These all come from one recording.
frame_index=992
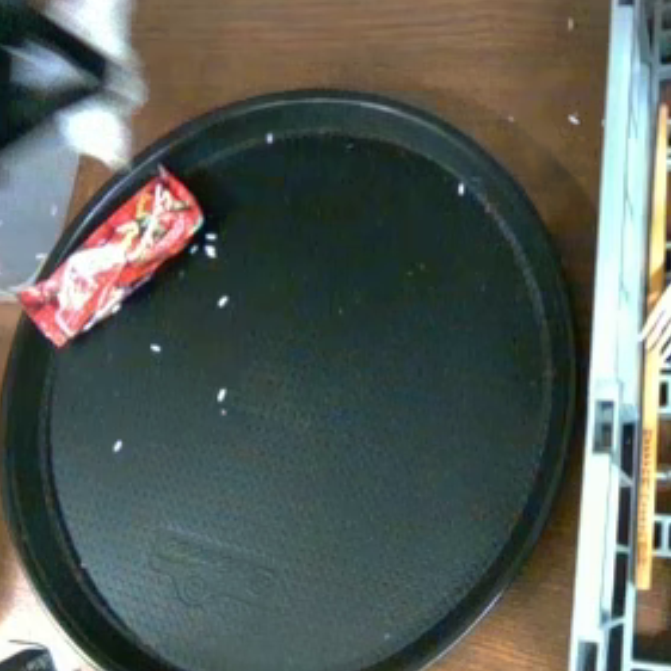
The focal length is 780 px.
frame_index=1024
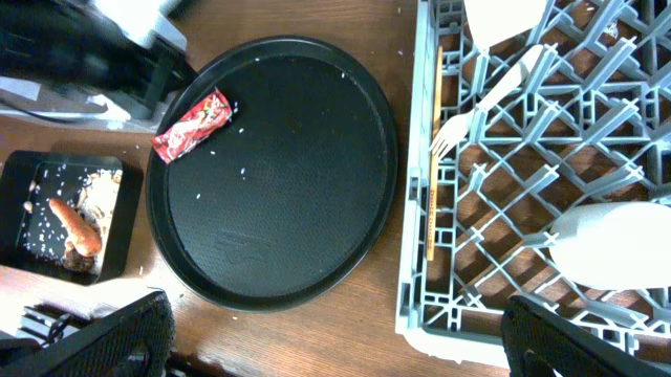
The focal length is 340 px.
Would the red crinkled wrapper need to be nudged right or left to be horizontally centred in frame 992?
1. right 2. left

1

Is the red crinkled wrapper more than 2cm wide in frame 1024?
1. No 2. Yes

2

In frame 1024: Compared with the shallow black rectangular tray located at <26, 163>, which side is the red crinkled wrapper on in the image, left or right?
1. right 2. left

1

